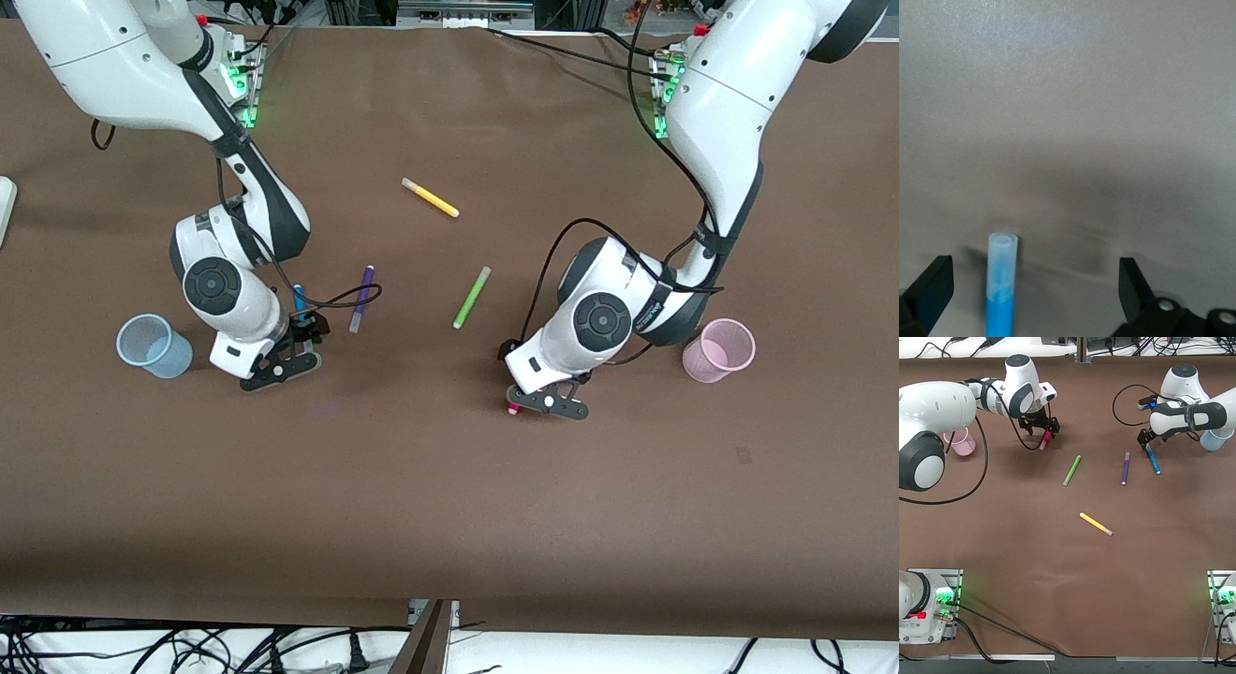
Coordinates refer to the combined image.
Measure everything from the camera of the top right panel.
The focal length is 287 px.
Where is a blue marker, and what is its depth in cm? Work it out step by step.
Position in the image: (999, 285)
Edges: (986, 284), (1014, 285)
Size in pixels = sqrt((1014 - 986)^2 + (285 - 284)^2) = 28 px
True size: about 1.6 cm
Depth = focal length * true size / size in pixels = 287 * 1.6 / 28 = 16.4 cm
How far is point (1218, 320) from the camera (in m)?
0.10
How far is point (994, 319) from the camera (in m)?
0.16
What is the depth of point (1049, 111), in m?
0.14
